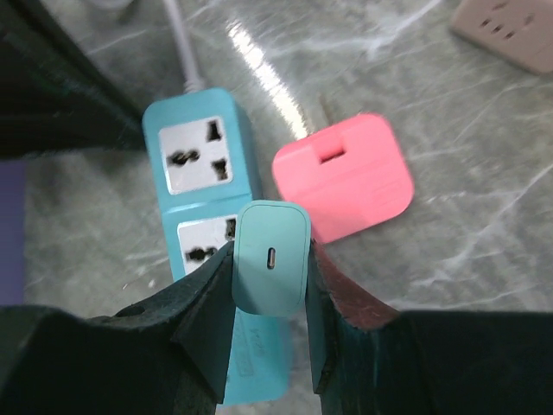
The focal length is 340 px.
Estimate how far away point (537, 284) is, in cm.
18.2
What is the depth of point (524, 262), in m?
0.182
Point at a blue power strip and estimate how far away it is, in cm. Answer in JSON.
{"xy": [199, 131], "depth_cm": 16.9}
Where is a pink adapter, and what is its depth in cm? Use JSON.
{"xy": [346, 173], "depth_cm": 17.5}
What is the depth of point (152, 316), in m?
0.069
